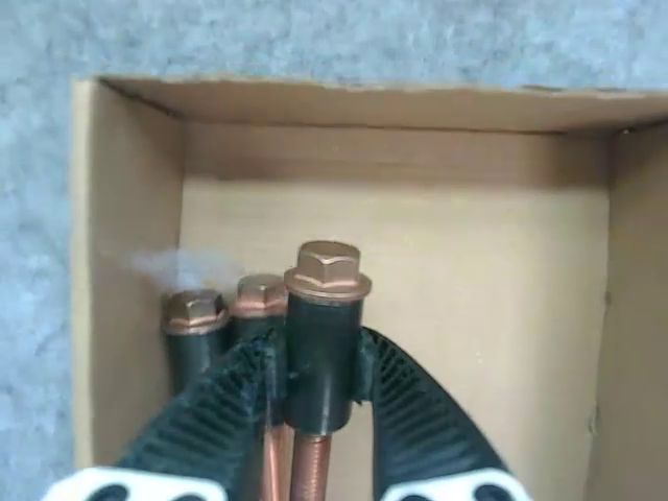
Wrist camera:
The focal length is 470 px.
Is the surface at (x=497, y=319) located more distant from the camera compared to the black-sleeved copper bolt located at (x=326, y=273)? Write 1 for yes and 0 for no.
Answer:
1
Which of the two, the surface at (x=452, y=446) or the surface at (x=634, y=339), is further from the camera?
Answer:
The surface at (x=634, y=339).
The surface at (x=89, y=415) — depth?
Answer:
10.5 cm.
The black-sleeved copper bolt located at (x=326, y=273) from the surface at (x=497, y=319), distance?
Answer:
7.4 cm.
